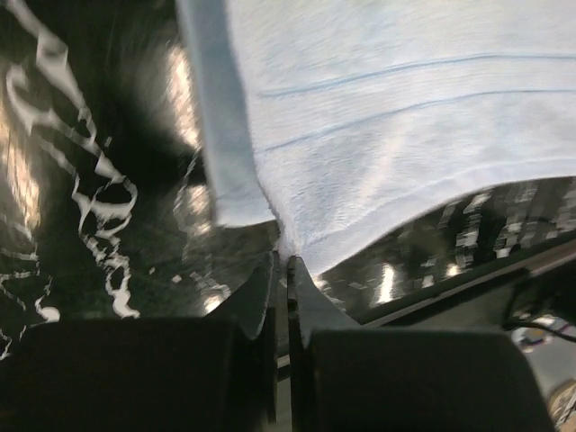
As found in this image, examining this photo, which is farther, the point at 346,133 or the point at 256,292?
the point at 346,133

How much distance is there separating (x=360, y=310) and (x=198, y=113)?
203 millimetres

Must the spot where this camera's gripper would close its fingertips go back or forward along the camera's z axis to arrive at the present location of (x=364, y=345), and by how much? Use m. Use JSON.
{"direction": "back", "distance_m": 0.116}

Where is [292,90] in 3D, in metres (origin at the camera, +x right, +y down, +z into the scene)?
(0.001, -0.067, 0.182)

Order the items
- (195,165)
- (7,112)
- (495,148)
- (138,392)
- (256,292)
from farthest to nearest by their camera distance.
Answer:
(495,148)
(195,165)
(7,112)
(256,292)
(138,392)

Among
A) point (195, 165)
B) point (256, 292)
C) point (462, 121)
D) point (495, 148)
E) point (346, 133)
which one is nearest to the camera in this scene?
point (256, 292)

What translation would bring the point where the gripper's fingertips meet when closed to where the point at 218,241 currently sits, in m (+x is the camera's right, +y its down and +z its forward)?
(-0.039, -0.006, 0.052)

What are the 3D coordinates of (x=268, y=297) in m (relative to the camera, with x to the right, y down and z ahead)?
(-0.006, 0.021, 0.095)

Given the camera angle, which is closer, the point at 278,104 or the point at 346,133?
the point at 278,104

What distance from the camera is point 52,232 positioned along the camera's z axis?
0.523 feet

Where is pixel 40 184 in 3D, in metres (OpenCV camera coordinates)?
(-0.107, -0.015, 0.150)

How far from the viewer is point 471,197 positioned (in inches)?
11.52

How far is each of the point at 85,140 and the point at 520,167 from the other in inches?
12.76

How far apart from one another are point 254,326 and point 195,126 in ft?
0.40

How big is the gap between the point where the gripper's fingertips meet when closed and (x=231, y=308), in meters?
0.06

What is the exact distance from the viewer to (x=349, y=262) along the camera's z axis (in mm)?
258

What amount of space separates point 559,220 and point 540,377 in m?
0.35

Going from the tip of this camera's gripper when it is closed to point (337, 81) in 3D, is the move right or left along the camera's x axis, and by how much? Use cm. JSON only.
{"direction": "right", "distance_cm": 2.8}

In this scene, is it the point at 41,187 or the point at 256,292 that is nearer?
the point at 256,292

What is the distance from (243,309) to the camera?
0.09 m

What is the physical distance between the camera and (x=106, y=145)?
0.508ft

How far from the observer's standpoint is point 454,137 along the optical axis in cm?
24.6

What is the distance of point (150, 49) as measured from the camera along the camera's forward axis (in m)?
0.15

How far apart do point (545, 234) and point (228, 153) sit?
0.38 metres

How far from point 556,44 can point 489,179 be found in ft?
0.34

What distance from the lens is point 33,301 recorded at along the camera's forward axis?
0.553ft

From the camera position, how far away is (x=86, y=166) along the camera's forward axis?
0.507 ft
